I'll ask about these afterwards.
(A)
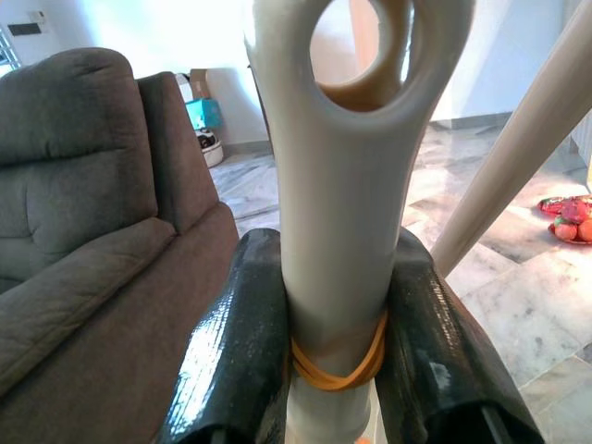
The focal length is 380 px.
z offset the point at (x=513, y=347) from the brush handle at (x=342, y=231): 91.9 cm.
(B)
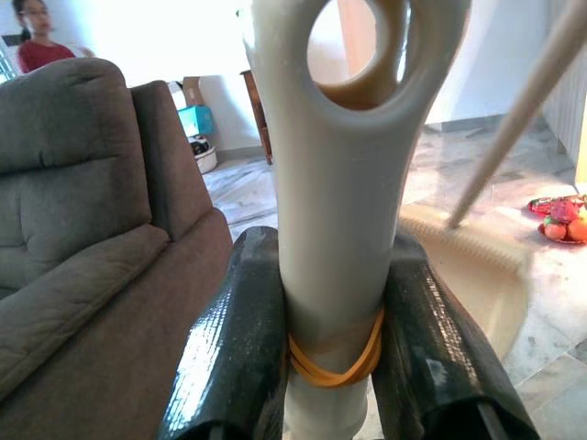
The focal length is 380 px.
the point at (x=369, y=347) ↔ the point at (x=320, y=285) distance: 1.5 cm.
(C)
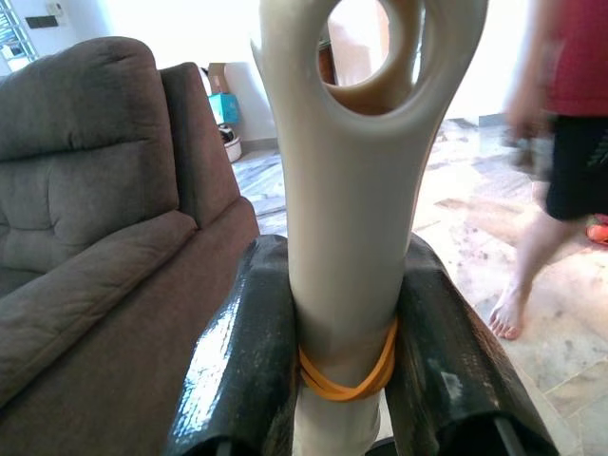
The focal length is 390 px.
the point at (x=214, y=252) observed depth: 96.4 cm.
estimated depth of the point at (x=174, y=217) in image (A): 93.3 cm.
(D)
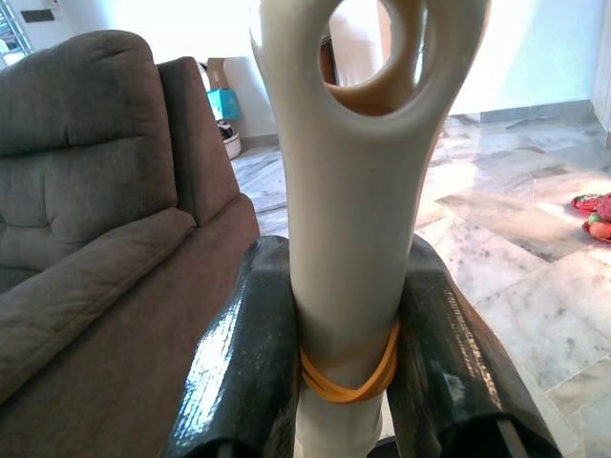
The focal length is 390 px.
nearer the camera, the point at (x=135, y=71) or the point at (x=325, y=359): The point at (x=325, y=359).
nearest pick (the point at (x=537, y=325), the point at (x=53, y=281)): The point at (x=53, y=281).
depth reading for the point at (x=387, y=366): 6.8 cm.
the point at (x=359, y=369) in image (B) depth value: 6.8 cm.
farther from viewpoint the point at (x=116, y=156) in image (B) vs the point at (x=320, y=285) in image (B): The point at (x=116, y=156) in image (B).
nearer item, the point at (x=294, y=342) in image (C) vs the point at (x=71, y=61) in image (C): The point at (x=294, y=342) in image (C).
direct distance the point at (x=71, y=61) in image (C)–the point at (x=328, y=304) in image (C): 98.7 cm.
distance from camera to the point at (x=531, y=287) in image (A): 114.7 cm.
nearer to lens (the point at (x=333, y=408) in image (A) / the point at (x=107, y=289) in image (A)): The point at (x=333, y=408) in image (A).
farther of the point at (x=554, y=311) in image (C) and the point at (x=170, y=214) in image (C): The point at (x=554, y=311) in image (C).
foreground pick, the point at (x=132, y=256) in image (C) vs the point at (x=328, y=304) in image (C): The point at (x=328, y=304) in image (C).
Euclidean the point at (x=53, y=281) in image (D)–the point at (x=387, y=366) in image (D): 86.4 cm.
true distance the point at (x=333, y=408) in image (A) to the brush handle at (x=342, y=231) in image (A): 4.4 cm.
